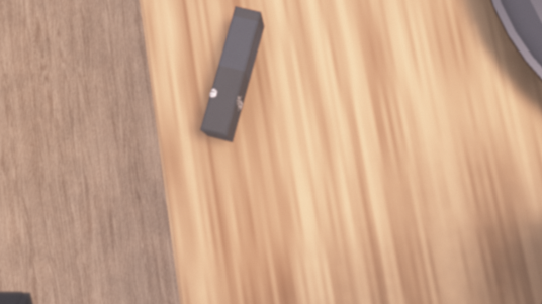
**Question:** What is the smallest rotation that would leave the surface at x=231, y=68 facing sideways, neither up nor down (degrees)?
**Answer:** 90°.

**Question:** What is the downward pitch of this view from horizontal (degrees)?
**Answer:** 82°.

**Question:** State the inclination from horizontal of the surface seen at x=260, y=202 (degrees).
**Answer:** 0°.

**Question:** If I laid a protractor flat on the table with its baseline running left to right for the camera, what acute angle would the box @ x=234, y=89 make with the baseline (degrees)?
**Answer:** 75°.

